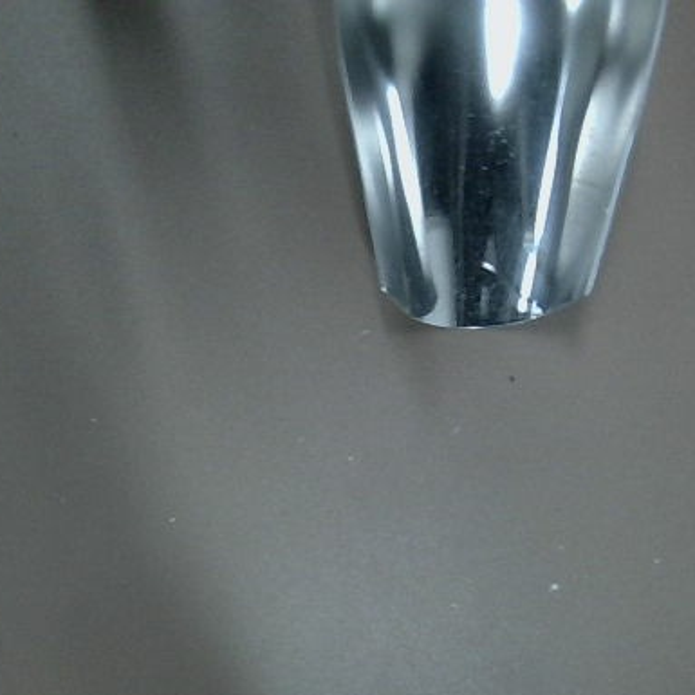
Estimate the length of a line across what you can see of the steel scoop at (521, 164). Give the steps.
Real span ≈ 8.6 cm
Edges: (356, 164), (629, 164)
Span in pixels = 629 − 356 = 273 px
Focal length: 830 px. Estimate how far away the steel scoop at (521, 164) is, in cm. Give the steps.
Distance = focal length × real span / span in pixels = 830 × 8.6 / 273 = 26.1 cm
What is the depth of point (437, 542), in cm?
30.6
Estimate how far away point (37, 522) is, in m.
0.294
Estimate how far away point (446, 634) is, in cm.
31.2
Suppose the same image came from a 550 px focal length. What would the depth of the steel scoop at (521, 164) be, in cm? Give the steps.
Distance = focal length × real span / span in pixels = 550 × 8.6 / 273 = 17.3 cm
